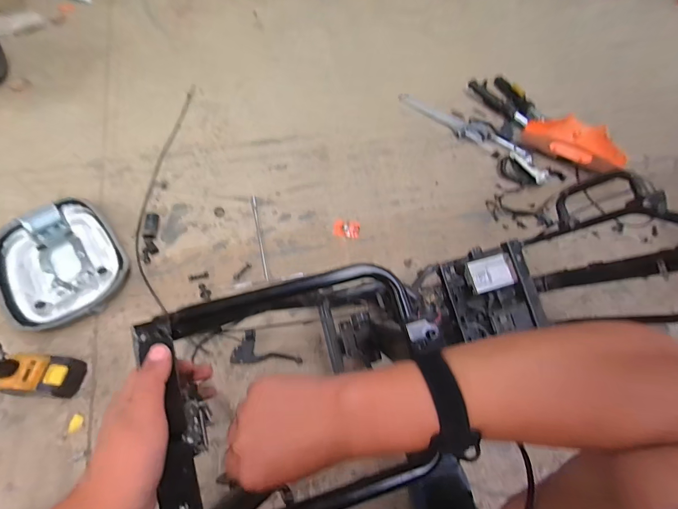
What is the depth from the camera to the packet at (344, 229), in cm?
91.0
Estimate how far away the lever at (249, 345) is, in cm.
72.8
